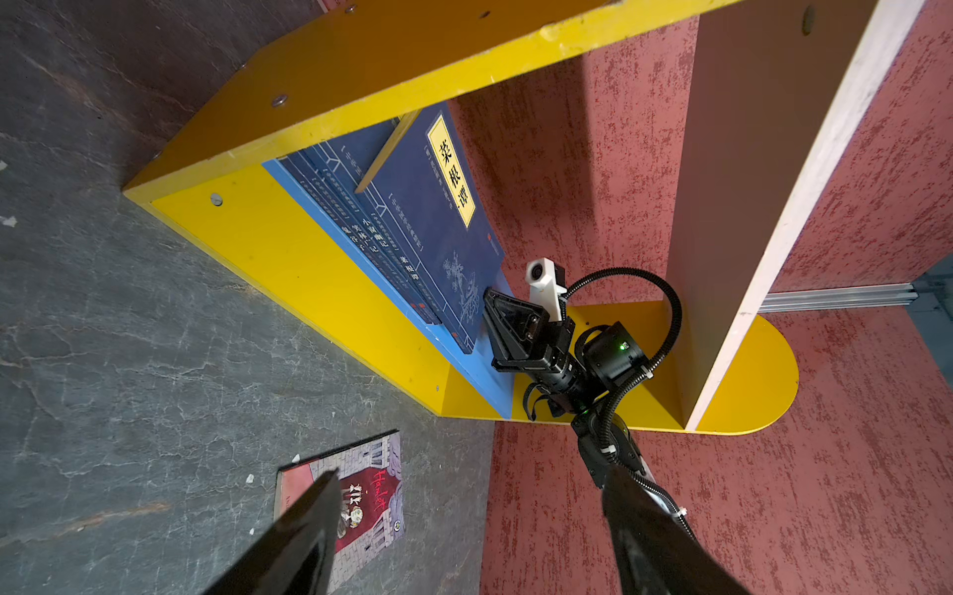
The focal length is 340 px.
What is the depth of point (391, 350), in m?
0.495
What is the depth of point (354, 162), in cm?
20.7
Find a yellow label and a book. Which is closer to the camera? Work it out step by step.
Yellow label: pixel (444, 151), depth: about 29.1 cm
Book: pixel (365, 463), depth: about 43.6 cm
Compare the depths: 29.1 < 43.6
Answer: yellow label
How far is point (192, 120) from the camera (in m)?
0.277
